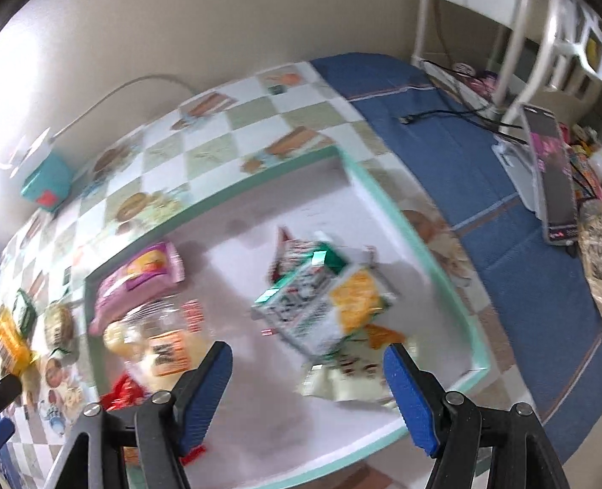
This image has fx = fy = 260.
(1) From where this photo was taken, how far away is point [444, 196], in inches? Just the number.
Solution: 9.2
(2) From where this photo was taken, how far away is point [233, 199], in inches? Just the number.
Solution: 9.2
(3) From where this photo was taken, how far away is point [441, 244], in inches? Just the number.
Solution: 8.3
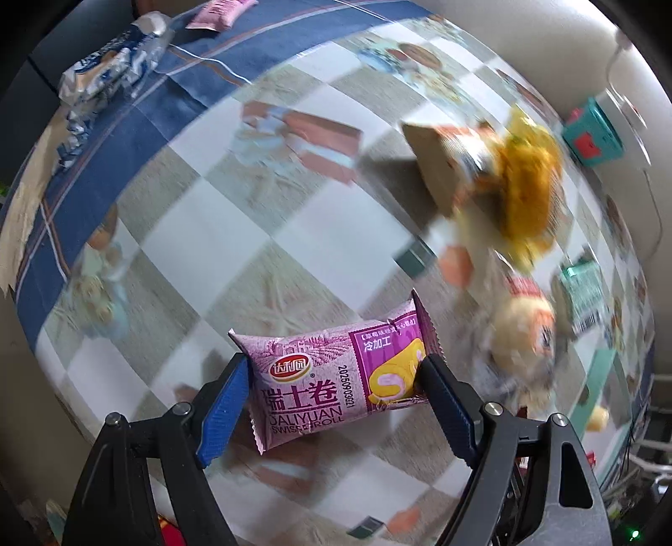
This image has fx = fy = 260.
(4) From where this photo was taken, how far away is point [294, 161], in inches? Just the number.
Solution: 6.0
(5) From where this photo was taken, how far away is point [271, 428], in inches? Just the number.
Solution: 4.1
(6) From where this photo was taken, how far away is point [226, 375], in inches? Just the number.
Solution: 3.6
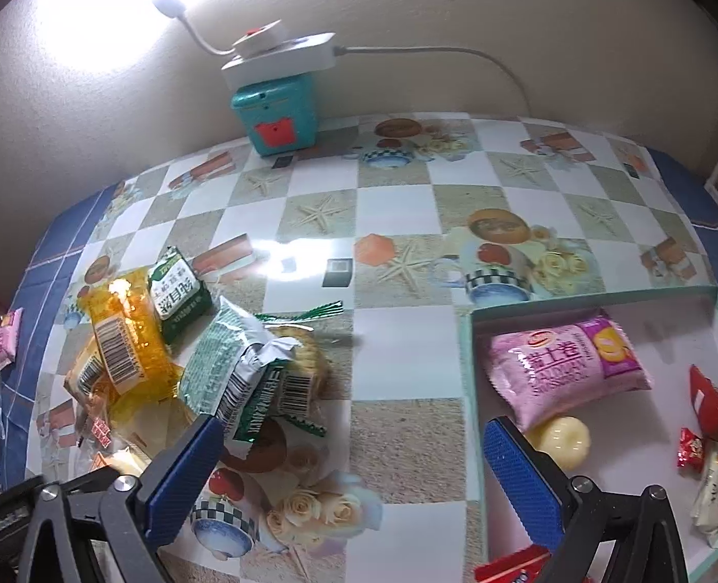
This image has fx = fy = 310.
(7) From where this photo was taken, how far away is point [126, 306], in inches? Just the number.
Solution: 6.8
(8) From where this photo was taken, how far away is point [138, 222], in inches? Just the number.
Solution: 12.5
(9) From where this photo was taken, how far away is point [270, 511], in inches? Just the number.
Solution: 5.7
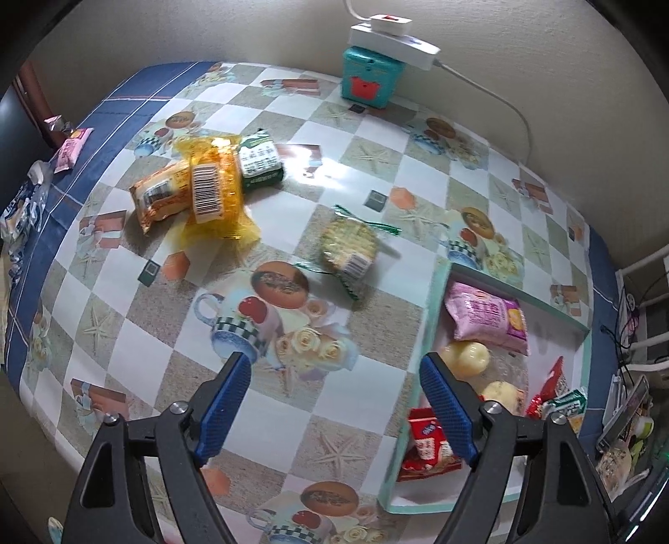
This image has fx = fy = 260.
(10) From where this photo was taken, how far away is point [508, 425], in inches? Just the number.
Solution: 2.4
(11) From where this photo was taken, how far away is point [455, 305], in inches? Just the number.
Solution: 8.3
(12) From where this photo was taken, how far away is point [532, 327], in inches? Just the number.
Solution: 9.7
